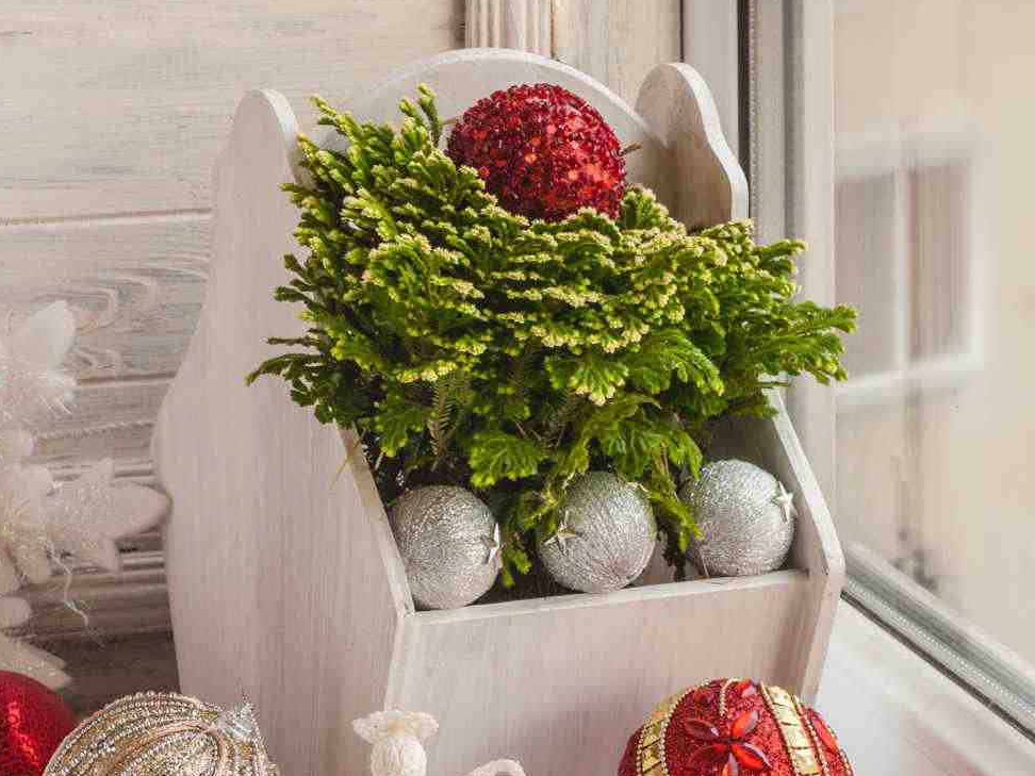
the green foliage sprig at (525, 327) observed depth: 832 mm
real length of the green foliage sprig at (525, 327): 184 mm
